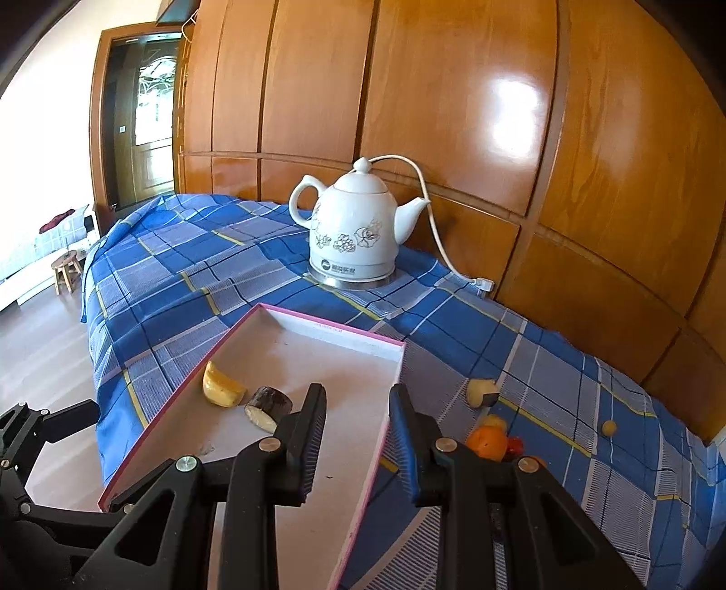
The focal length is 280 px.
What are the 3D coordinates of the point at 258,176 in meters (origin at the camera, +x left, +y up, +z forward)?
(0.318, 0.451, 0.777)

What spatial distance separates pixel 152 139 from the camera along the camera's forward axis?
2546mm

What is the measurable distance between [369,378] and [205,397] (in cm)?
17.4

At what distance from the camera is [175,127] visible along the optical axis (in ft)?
5.612

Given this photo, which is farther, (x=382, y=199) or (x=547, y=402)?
(x=382, y=199)

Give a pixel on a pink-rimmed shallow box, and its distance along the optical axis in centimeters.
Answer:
(355, 393), 27.9 centimeters

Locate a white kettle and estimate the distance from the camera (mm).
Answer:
(352, 236), 392 mm

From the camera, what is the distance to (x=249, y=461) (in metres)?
0.068

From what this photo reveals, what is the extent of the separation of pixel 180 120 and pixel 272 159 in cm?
200.4

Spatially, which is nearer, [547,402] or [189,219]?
[547,402]

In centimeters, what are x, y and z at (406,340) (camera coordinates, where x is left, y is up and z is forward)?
(-6.3, -3.0, 35.5)

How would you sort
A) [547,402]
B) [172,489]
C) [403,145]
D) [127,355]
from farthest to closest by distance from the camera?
1. [403,145]
2. [547,402]
3. [127,355]
4. [172,489]

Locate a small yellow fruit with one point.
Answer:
(608, 427)

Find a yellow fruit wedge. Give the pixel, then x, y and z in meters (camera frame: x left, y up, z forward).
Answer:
[220,388], at (0.127, -0.066, 0.231)

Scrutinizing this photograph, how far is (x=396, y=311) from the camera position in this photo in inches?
15.82

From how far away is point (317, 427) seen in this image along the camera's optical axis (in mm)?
95

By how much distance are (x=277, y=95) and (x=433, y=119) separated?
48.2cm

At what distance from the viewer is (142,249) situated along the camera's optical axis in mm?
506

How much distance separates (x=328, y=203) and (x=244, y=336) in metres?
0.230

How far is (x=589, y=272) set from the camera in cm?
35.3

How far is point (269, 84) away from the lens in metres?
0.575
